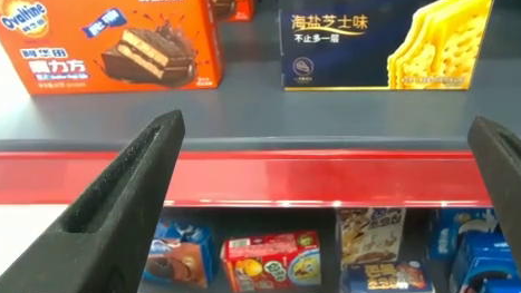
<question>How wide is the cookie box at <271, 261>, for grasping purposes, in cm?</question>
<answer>9.1 cm or so.</answer>
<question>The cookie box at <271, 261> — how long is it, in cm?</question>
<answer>Best guess, 15.2 cm.</answer>
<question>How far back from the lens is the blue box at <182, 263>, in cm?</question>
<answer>It's 59.5 cm away.</answer>
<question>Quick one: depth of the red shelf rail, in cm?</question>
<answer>About 25.8 cm from the camera.</answer>
